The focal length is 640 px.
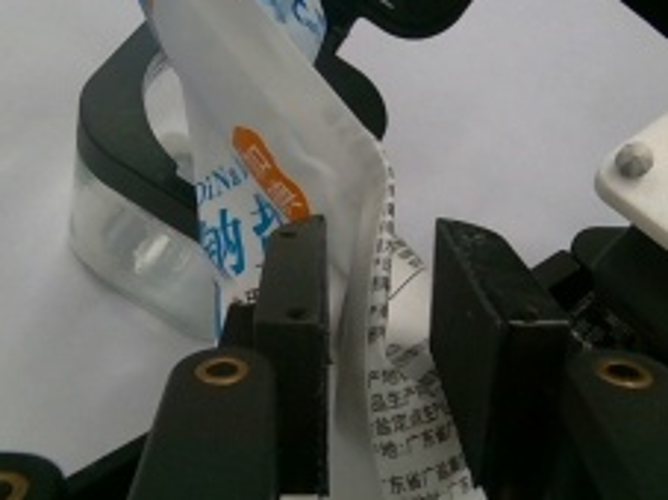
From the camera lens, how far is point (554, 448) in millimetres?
77

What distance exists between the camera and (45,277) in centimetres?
21.5

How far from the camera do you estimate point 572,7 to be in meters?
0.41

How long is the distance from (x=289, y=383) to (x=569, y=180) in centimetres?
29.9

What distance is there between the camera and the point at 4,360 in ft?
0.66

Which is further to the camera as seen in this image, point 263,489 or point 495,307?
point 495,307

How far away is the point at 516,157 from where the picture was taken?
333 mm

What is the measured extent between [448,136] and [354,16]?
133 mm

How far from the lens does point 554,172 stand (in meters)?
0.34

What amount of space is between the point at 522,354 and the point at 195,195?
103 millimetres

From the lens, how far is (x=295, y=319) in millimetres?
77

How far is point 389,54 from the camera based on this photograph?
32.9 cm

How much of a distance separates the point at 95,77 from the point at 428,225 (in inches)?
6.61

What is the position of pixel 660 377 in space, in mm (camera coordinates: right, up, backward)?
(37, -14, -72)

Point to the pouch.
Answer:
(283,89)

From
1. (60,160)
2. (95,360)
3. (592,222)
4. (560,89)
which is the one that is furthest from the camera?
(560,89)

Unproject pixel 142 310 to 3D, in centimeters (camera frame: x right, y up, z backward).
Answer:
(-6.8, -2.1, -22.4)

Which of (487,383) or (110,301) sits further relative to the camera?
(110,301)
